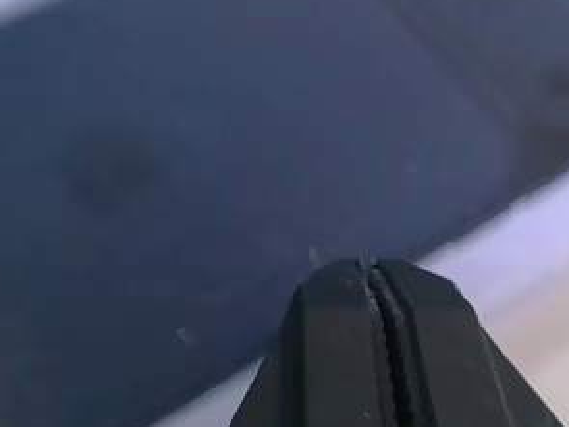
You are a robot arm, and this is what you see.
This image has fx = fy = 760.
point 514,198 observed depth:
109 mm
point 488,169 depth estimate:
110 mm
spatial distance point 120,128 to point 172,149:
8 mm
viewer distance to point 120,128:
107 mm
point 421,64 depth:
115 mm
